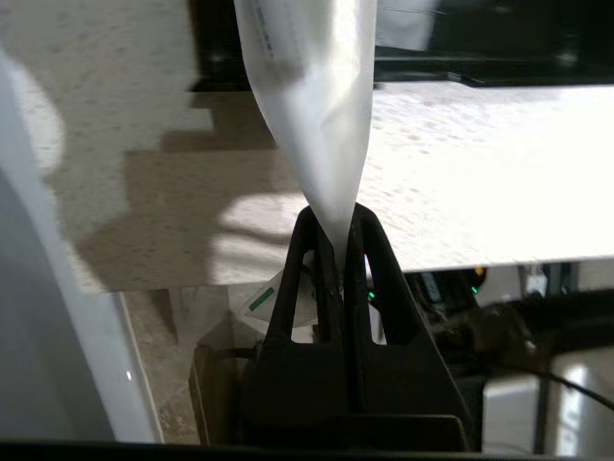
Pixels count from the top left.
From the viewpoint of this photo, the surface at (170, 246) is 10.1 inches away.
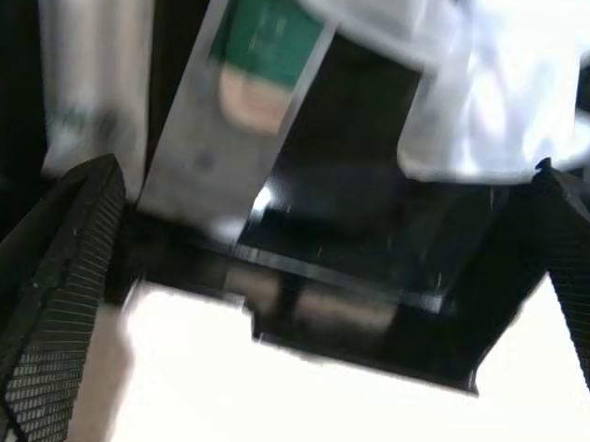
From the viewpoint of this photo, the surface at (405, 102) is 7.8 inches away.
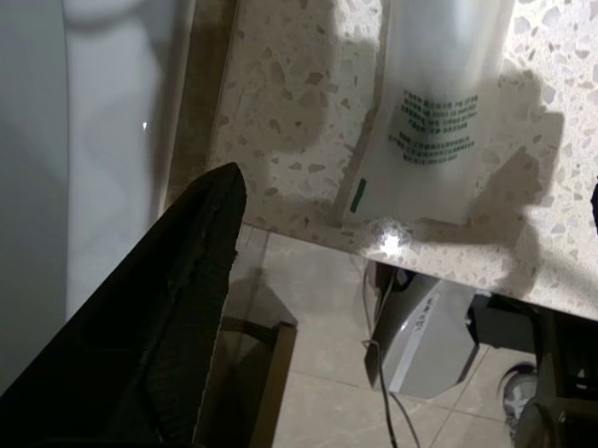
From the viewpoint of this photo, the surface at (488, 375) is 53.4 inches away.
